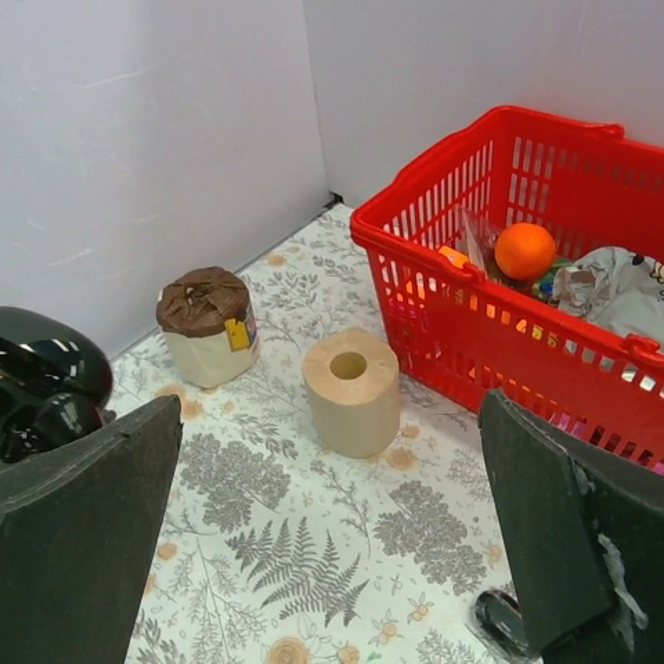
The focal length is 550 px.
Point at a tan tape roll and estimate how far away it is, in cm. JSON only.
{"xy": [352, 370], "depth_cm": 61.3}
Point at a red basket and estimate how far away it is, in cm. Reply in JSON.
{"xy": [465, 335], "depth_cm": 55.8}
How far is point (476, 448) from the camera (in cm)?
63.0
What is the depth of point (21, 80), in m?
0.588
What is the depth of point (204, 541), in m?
0.586
